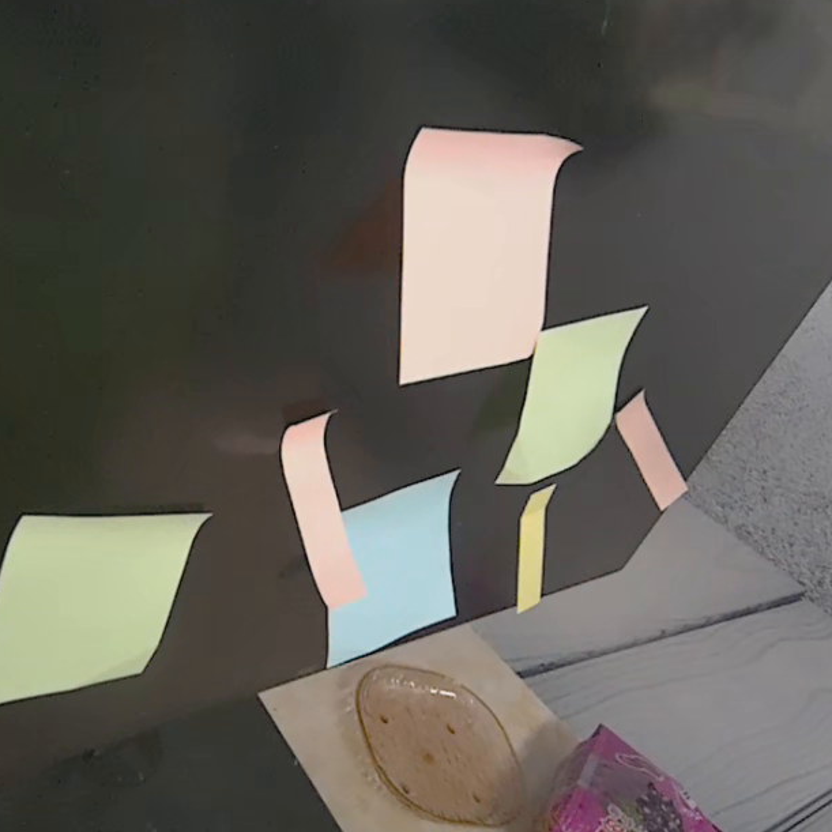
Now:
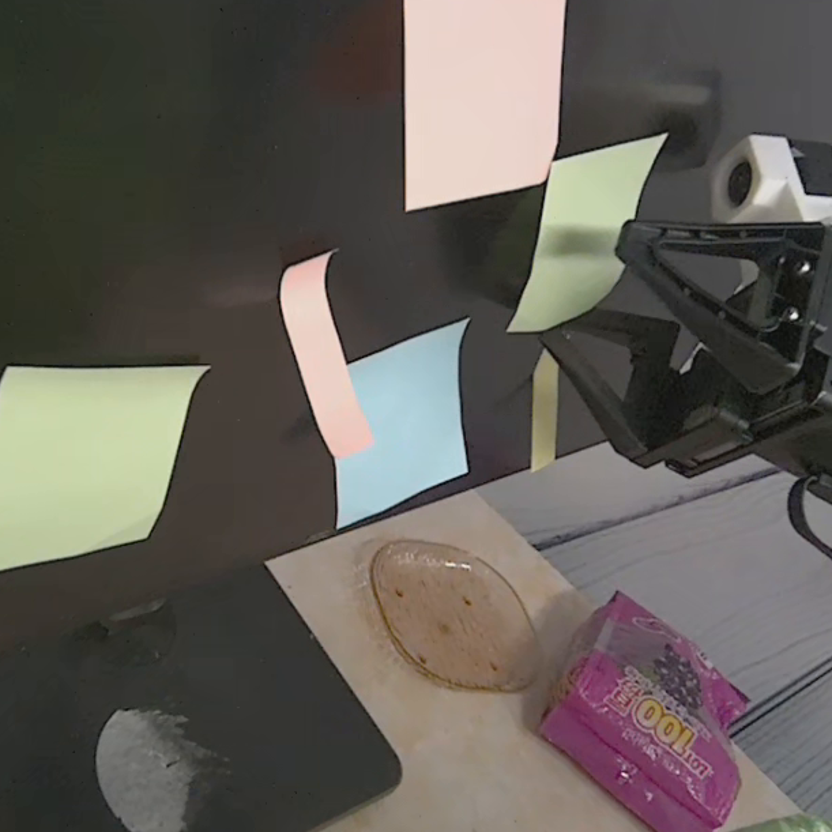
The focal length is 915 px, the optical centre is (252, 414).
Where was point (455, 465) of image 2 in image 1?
[442, 607]
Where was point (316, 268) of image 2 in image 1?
[316, 427]
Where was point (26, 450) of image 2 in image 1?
[33, 590]
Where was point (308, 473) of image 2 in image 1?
[300, 614]
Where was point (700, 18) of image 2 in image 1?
[674, 208]
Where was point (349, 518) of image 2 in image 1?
[339, 657]
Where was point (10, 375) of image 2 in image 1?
[23, 523]
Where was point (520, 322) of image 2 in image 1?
[509, 474]
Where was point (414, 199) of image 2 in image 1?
[407, 372]
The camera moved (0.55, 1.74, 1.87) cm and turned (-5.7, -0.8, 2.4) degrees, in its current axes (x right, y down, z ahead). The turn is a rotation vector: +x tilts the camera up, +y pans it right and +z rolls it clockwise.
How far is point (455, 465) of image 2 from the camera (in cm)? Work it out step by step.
In image 1: (442, 607)
Lens distortion: small, but non-square pixels can throw off triangulation
Estimated depth ≈ 46.7 cm
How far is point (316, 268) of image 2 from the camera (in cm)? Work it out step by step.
In image 1: (316, 427)
Lens distortion: small, but non-square pixels can throw off triangulation
Estimated depth ≈ 31.9 cm
